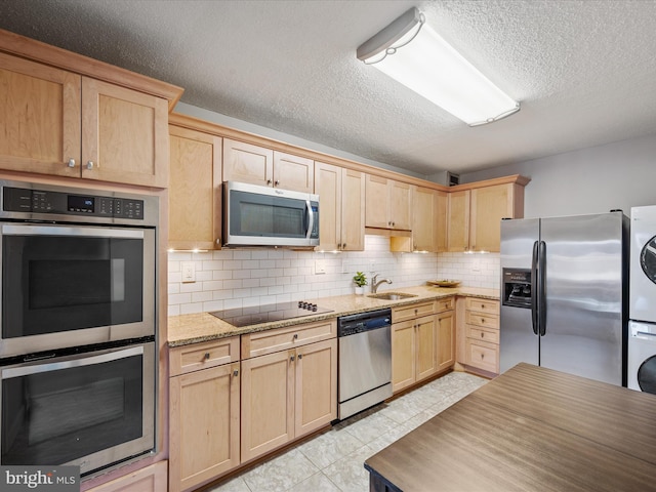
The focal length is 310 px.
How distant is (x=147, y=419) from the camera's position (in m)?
1.63

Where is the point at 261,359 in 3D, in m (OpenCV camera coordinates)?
(-0.44, 0.75, 2.05)

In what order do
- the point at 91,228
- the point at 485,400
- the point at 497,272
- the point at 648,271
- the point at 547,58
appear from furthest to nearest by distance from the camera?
the point at 497,272 → the point at 648,271 → the point at 547,58 → the point at 91,228 → the point at 485,400

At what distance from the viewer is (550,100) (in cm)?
223

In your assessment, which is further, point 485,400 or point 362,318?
point 362,318

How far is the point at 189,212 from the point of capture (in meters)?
2.08

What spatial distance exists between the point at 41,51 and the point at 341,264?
2.69 meters

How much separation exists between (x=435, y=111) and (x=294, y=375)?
2258 mm

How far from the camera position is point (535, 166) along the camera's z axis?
3666mm

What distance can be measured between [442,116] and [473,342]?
8.38ft

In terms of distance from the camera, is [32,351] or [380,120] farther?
[380,120]

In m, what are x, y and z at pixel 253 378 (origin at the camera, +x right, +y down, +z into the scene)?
(-0.49, 0.87, 2.02)

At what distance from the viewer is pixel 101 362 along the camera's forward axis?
1490 mm

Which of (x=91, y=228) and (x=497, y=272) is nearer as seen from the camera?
(x=91, y=228)

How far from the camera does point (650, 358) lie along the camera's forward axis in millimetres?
2430

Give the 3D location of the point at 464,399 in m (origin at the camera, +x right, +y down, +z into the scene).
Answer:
(0.53, 0.60, 1.21)

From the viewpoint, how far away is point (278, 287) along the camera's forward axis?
9.32 feet

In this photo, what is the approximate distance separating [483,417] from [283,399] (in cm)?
147

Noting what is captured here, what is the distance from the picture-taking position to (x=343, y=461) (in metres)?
2.13

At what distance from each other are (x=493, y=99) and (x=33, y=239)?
2755 mm

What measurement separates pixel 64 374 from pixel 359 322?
6.20 feet

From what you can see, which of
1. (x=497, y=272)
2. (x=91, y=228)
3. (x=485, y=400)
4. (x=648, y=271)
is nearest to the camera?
(x=485, y=400)

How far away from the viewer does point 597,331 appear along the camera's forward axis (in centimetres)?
267
